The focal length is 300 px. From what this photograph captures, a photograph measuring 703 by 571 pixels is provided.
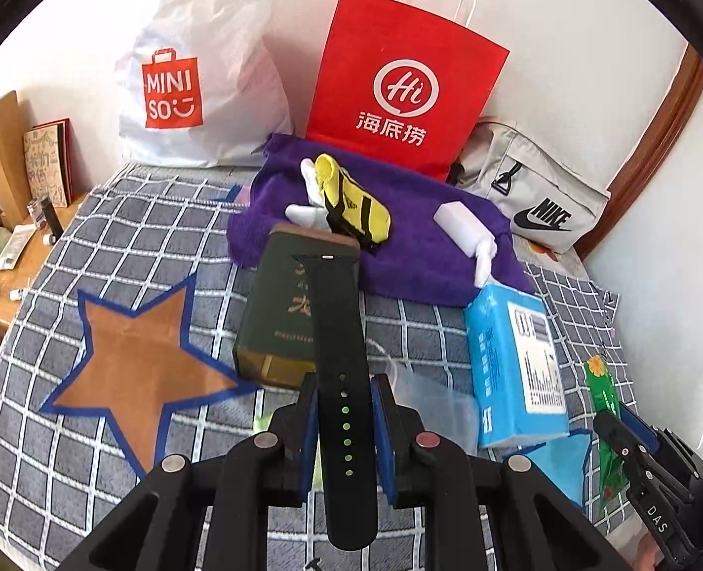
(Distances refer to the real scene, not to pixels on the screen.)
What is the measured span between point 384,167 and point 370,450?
400mm

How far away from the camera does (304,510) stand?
0.561 ft

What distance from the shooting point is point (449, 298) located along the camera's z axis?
1.034 feet

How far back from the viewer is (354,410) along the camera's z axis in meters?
0.099

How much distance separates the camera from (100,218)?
0.853ft

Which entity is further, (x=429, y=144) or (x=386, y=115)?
(x=429, y=144)

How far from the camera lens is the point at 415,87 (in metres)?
0.330

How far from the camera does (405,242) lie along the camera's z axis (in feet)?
1.211

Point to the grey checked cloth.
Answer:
(78, 254)

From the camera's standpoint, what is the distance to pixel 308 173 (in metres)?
0.334

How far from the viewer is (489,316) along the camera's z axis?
0.276m

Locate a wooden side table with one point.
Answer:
(30,260)

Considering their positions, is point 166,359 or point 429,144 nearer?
point 166,359

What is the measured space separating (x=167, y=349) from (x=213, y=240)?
128 millimetres

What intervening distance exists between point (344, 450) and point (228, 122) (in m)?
0.352

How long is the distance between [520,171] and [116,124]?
76.2cm

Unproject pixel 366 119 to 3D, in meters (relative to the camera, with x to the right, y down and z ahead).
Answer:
(0.022, -0.230, 0.374)

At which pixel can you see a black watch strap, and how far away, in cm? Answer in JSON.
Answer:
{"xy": [337, 338], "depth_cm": 11.4}

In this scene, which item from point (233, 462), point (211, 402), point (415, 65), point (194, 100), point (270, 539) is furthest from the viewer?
point (415, 65)

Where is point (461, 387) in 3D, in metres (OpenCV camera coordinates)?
(0.109, 0.099, 0.272)
